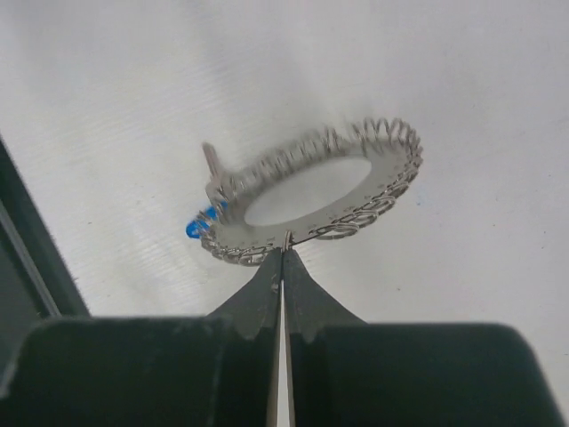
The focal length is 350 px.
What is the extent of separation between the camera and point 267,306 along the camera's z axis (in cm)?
8.8

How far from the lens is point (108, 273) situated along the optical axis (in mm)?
295

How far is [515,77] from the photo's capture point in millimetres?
288

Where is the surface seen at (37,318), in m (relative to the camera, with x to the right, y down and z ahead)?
(-0.214, 0.087, 0.297)

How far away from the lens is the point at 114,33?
0.268 metres

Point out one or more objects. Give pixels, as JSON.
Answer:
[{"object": "ring", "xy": [391, 175]}]

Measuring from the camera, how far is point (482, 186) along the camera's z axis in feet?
0.985

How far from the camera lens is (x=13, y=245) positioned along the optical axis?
289 mm

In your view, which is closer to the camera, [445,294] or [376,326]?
[376,326]

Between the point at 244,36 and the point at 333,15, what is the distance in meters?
0.073

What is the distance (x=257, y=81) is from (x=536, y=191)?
0.261 m

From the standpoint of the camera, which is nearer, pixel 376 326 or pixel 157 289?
pixel 376 326

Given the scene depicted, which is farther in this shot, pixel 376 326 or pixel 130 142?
pixel 130 142

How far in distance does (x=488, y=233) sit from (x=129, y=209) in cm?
31.3

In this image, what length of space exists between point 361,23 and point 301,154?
114mm

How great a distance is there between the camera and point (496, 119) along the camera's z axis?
0.960 ft

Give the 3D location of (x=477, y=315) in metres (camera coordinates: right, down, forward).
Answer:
(0.178, 0.090, 0.318)

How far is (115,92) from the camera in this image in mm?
274
